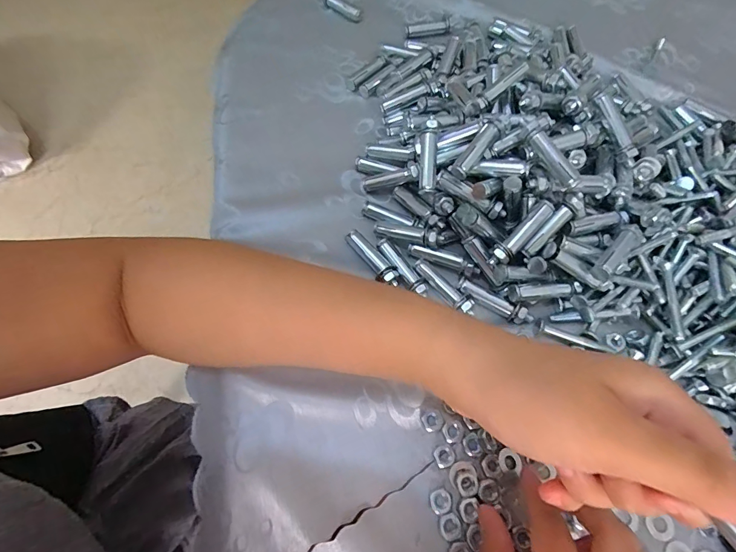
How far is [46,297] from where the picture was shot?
0.20 metres

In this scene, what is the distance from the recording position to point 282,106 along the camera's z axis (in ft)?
1.17

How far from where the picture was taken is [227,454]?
0.797ft

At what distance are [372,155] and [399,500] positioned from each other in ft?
0.82

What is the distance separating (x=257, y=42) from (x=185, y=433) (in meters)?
0.40

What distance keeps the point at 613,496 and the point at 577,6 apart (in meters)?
0.47

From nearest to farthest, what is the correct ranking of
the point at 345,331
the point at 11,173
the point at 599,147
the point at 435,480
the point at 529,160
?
the point at 345,331 → the point at 435,480 → the point at 529,160 → the point at 599,147 → the point at 11,173

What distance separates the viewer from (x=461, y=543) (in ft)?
0.72

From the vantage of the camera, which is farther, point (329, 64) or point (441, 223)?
point (329, 64)

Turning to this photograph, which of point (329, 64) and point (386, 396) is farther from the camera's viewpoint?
point (329, 64)

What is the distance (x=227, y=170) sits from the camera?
32.6cm

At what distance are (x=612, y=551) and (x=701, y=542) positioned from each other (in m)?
0.11

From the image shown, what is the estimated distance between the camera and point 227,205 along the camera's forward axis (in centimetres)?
30.8

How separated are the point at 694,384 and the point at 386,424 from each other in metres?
0.21

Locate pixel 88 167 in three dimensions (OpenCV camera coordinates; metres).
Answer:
(-0.865, -0.336, 1.192)

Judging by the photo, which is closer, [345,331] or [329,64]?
[345,331]

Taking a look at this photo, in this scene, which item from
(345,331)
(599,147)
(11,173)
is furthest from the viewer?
(11,173)

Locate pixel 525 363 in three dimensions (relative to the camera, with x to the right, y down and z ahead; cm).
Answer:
(6.2, 3.4, 15.0)

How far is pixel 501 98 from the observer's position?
302mm

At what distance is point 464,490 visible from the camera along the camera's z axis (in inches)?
9.00

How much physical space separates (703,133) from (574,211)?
183 millimetres

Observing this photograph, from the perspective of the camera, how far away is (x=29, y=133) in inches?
44.44

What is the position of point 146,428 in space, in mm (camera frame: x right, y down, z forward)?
(-228, 157, 397)
